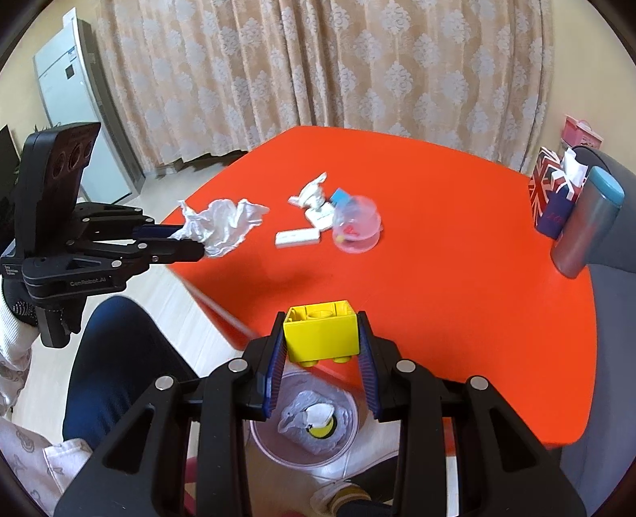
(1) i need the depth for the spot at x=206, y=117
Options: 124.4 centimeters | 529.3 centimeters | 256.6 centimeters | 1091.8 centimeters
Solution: 124.4 centimeters
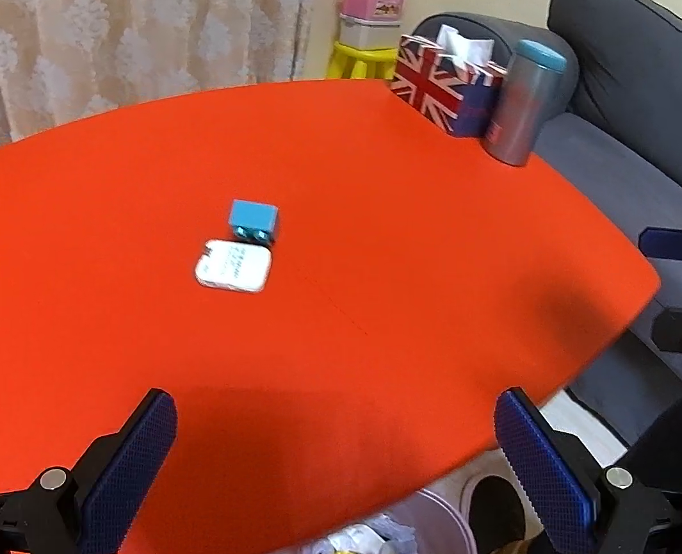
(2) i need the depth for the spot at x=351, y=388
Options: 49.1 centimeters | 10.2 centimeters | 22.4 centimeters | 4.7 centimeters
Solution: 22.4 centimeters
